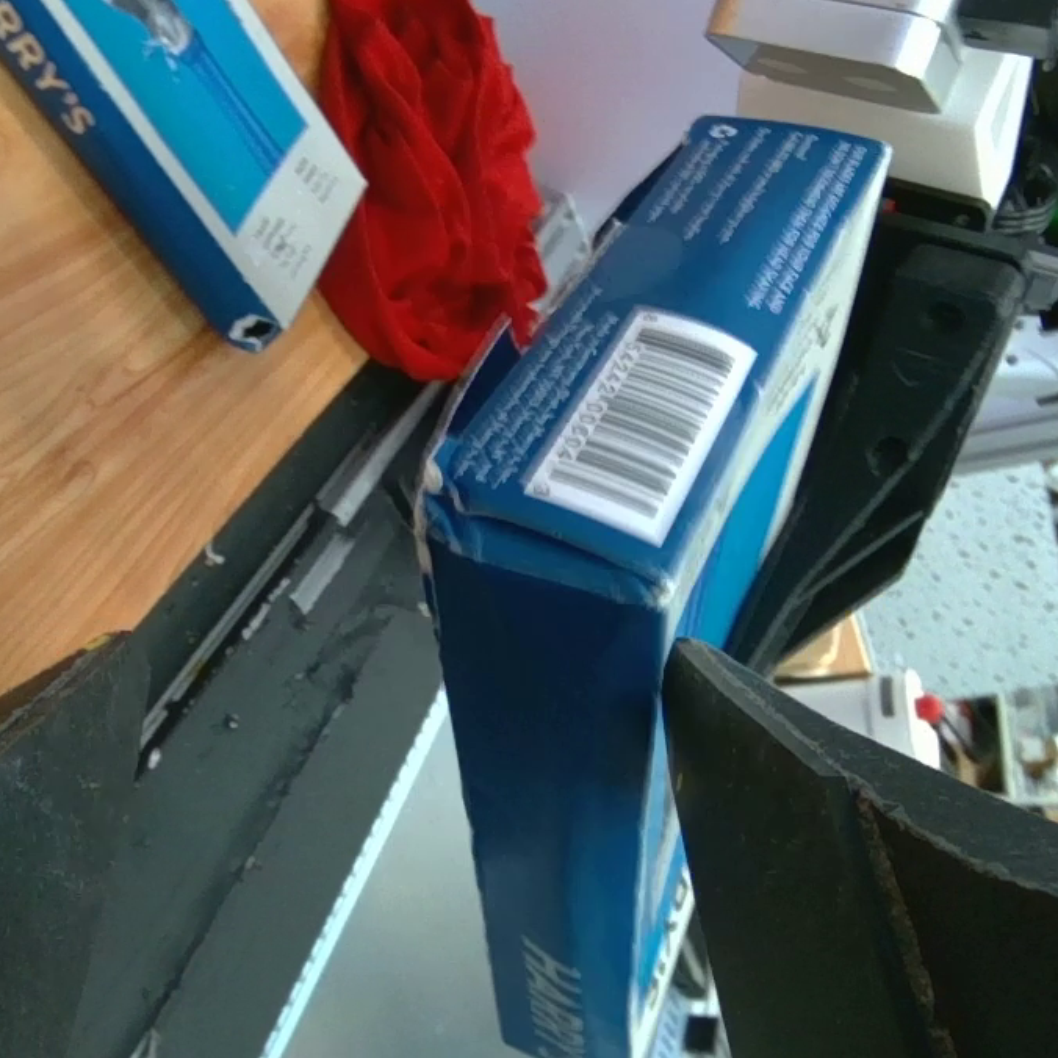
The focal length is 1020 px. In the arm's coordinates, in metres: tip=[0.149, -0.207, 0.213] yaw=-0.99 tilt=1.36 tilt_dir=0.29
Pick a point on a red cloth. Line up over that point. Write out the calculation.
Red cloth: at (432, 269)
Going straight down, the gripper lands at: (403, 662)
Gap right in the image ≈ 0.259 m
Gap up in the image ≈ 0.276 m
Image right, in the arm's axes = (cos(yaw), sin(yaw)) = (cos(-0.99), sin(-0.99)) = (0.549, -0.836)
Image up, in the arm's axes = (-sin(yaw), cos(yaw)) = (0.836, 0.549)
Move = gap right · image right + gap up · image up = 0.259 · (0.549, -0.836) + 0.276 · (0.836, 0.549) = (0.373, -0.065) m
Goal = tip + move = (0.149, -0.207) + (0.373, -0.065) = (0.522, -0.272) m
Distance to move = √(0.373² + (-0.065)²) = 0.379 m
Lined up before the move (within 0.02 m)? 0.379 ≥ 0.02, so no
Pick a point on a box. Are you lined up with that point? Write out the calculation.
Box: at (133, 43)
Going straight down, the gripper lands at: (403, 662)
Gap right in the image ≈ 0.059 m, after correcting for the viewing angle (in raw pixels, the point is left of the landing spot)
Gap up in the image ≈ 0.267 m
Image right, in the arm's axes = (cos(yaw), sin(yaw)) = (cos(-0.99), sin(-0.99)) = (0.549, -0.836)
Image up, in the arm's axes = (-sin(yaw), cos(yaw)) = (0.836, 0.549)
Move = gap right · image right + gap up · image up = 0.059 · (0.549, -0.836) + 0.267 · (0.836, 0.549) = (0.256, 0.097) m
Goal = tip + move = (0.149, -0.207) + (0.256, 0.097) = (0.405, -0.110) m
Distance to move = √(0.256² + 0.097²) = 0.274 m
Lined up (within 0.02 m)? 0.274 ≥ 0.02, so no
